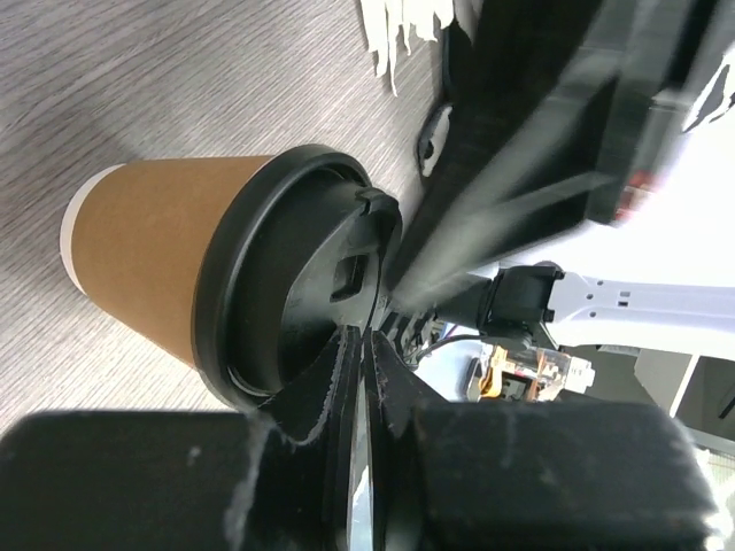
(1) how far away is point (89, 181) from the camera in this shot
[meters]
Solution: 0.167
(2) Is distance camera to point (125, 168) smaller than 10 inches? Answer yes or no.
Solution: yes
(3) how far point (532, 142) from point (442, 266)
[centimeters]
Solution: 4.3
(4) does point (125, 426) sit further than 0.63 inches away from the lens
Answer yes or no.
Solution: yes
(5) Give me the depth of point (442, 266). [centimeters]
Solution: 14.0
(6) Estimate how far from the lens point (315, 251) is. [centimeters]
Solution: 11.7
